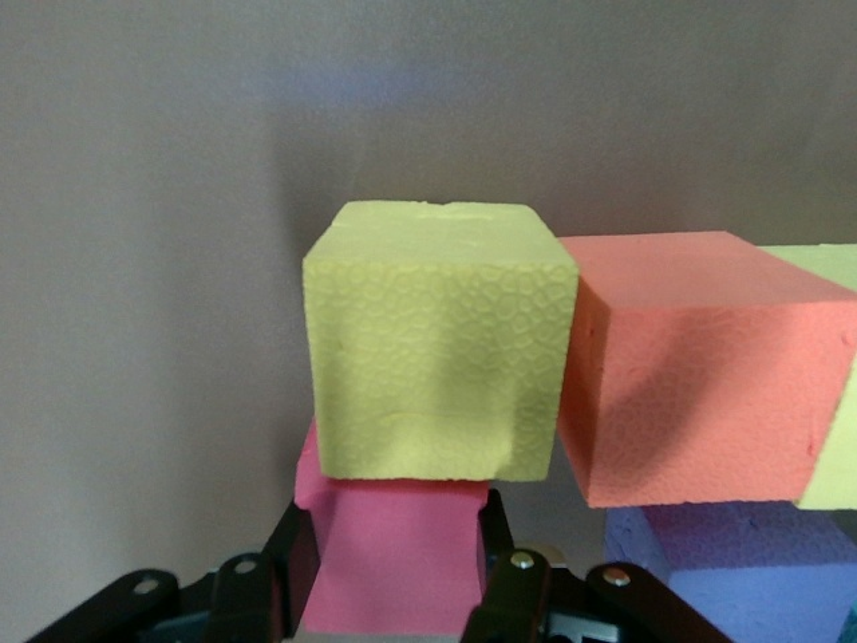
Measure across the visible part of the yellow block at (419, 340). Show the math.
Real size: about 5.8 cm
Edges: (308, 339), (568, 343)
Apparent size = sqrt((568 - 308)^2 + (343 - 339)^2) = 260 px
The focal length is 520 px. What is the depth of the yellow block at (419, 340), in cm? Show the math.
Depth = focal length * real size / apparent size = 520 * 5.8 / 260 = 11.6 cm
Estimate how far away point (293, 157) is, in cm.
15.9
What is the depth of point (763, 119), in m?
0.156
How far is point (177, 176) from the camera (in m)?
0.161
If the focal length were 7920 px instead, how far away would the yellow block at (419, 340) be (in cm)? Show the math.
Depth = focal length * real size / apparent size = 7920 * 5.8 / 260 = 176.7 cm
